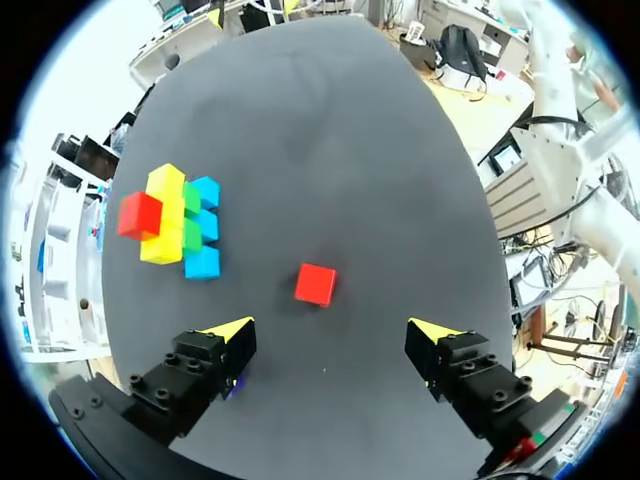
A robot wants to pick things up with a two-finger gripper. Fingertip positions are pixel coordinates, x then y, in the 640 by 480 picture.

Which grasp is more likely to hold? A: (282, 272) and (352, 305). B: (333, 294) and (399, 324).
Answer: A

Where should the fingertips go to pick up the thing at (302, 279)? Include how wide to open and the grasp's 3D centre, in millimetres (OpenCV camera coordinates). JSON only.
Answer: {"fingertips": [[292, 278], [345, 290]], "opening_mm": 53, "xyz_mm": [-11, 38, 198]}

